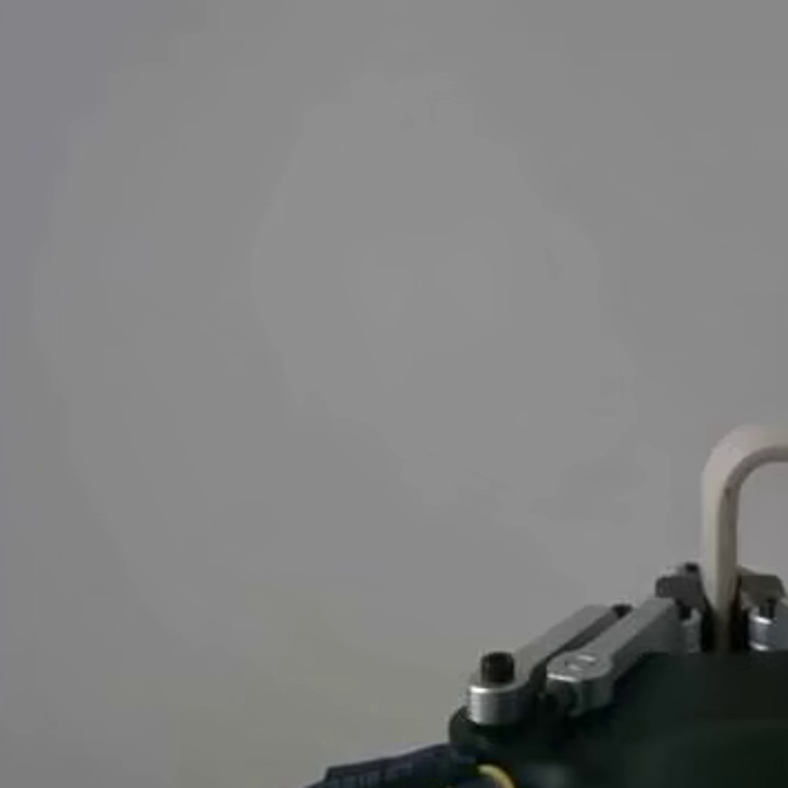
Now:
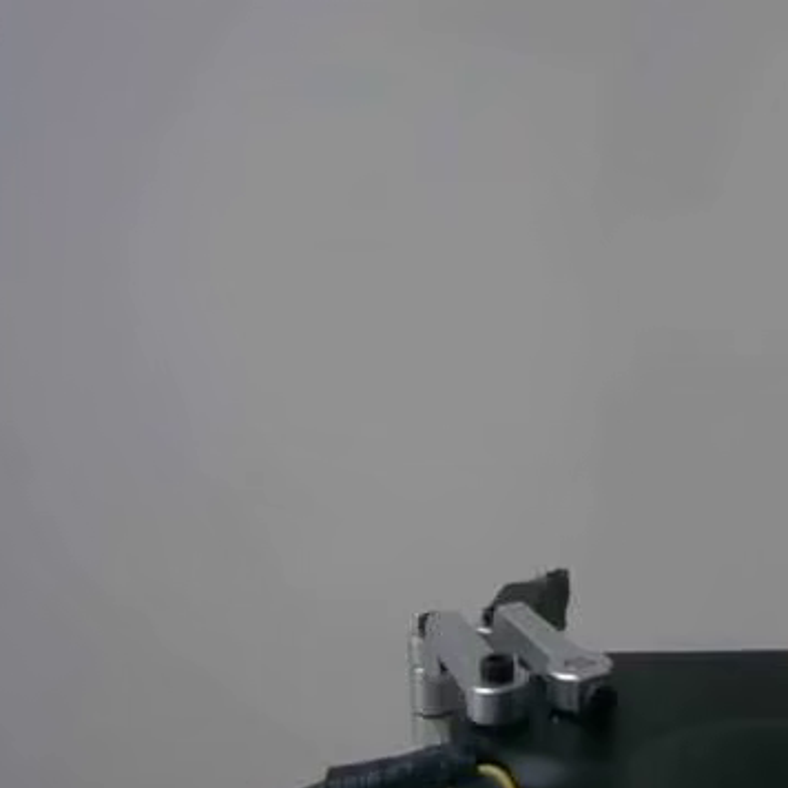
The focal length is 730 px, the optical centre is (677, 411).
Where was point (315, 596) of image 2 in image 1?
[313, 217]
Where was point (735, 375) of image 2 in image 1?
out of view
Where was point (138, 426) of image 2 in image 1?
[79, 90]
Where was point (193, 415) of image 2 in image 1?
[122, 58]
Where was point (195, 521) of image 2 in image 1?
[176, 176]
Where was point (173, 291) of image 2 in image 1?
out of view
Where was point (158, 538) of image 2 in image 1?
[152, 207]
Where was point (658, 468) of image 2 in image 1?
out of view
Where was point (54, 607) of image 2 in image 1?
[100, 308]
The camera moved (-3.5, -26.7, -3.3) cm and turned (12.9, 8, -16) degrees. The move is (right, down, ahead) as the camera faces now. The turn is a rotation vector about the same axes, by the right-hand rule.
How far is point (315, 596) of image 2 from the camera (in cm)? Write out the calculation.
In image 1: (313, 217)
Lens distortion: small
Corrected for the turn = (313, 217) rotated by (-12.9, -8, 16) degrees = (248, 267)
Shift in y = 267 - 596 = -329 px
Pixels from centre = 267 - 411 = -144 px
Depth = (focal length * move down - pixels from centre * move ahead) / shift = (730 * (-26.7) - (-144) * (-3.3)) / (-329) = (-19491 - 475.2) / (-329) = -19966.2 / (-329) = 60.7 cm
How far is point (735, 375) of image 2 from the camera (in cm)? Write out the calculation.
In image 1: out of view, so can't triangulate
Depth ≈ 57.1 cm
